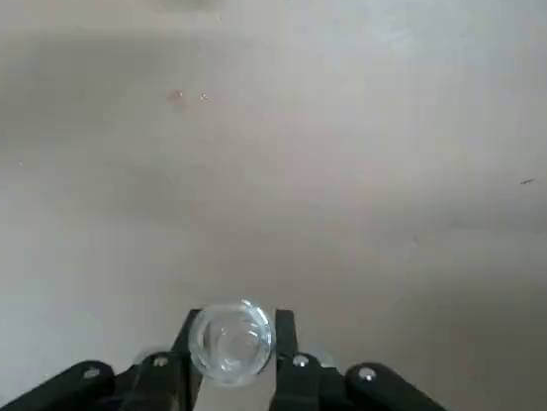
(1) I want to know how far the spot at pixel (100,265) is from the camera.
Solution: The camera sees the spot at pixel (100,265) at a depth of 29.8 cm.
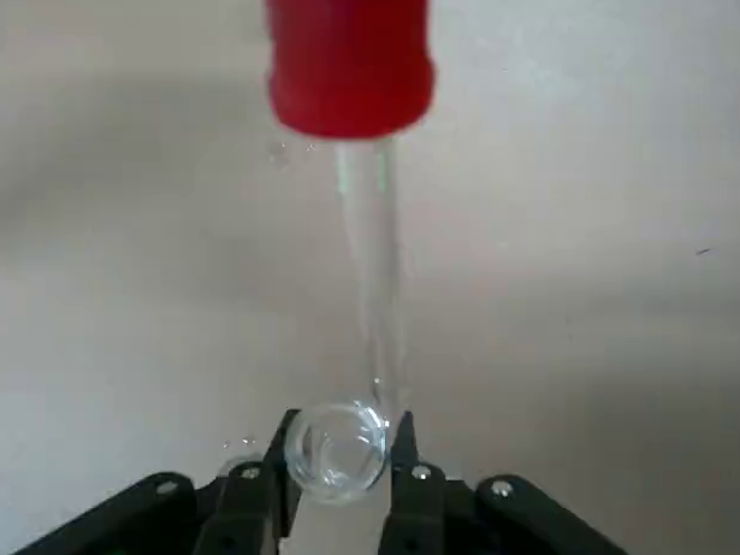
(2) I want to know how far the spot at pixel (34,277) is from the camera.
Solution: The camera sees the spot at pixel (34,277) at a depth of 31.6 cm.
